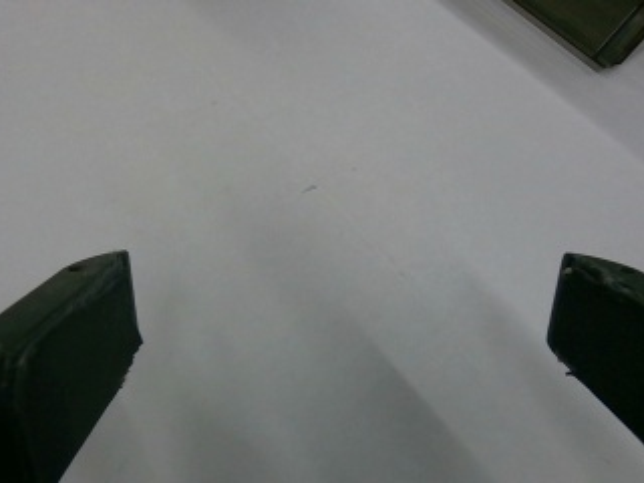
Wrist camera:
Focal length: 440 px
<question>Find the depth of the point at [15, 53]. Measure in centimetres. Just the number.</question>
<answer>15.6</answer>
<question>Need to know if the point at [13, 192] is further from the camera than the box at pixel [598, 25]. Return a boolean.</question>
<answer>False</answer>
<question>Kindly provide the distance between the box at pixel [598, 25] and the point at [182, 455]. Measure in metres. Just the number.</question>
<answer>0.251</answer>
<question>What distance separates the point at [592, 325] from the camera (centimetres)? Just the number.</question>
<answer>8.3</answer>
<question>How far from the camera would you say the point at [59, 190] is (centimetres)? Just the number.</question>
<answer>13.3</answer>
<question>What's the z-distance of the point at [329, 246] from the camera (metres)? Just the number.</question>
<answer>0.141</answer>
